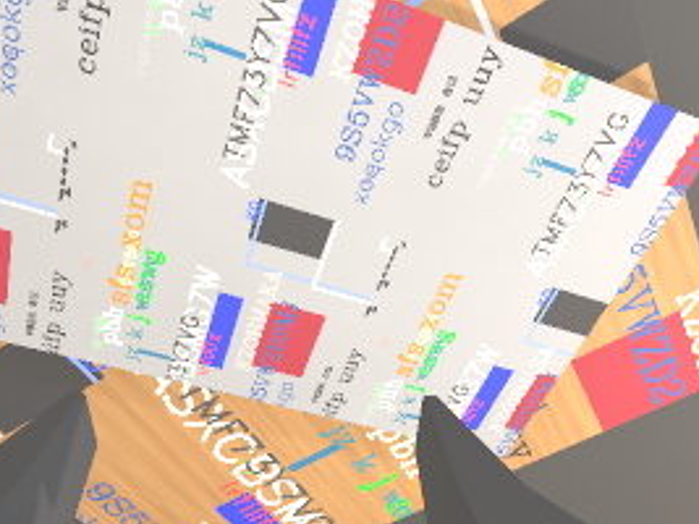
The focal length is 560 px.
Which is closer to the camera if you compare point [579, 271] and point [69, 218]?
point [69, 218]
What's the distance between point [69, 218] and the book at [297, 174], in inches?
3.4
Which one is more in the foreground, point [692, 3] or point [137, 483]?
point [692, 3]
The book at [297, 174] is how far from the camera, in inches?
8.1
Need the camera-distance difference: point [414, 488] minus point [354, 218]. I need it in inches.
3.8
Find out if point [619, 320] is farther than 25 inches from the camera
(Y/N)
N.
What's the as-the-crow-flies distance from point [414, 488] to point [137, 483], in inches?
6.0
